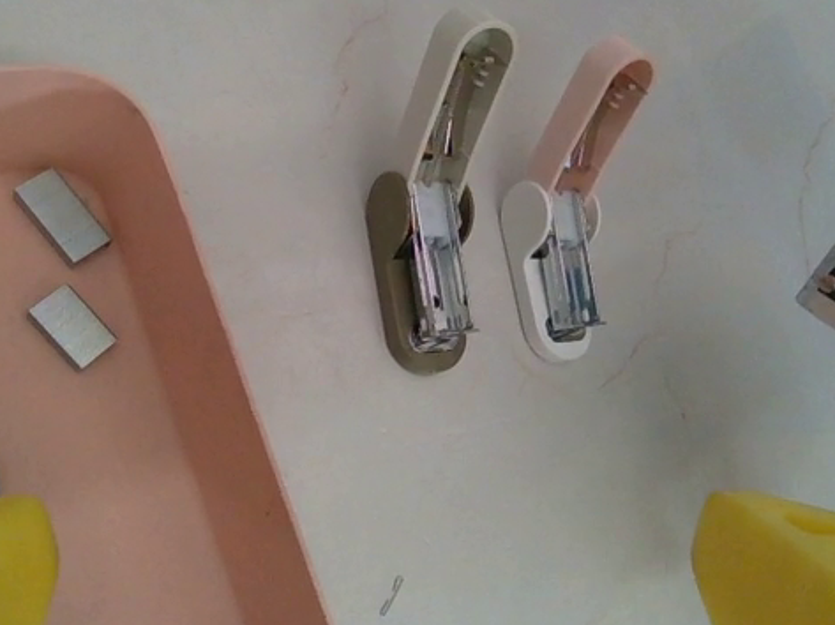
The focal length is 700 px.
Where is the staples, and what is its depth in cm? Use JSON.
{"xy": [71, 325], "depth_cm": 18.1}
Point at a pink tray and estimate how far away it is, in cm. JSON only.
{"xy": [195, 378], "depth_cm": 17.4}
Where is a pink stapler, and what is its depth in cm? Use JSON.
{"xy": [569, 228], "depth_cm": 25.5}
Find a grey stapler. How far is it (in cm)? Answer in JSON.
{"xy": [431, 246], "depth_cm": 22.4}
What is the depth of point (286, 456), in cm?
20.2
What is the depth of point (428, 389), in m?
0.231
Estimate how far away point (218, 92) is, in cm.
22.7
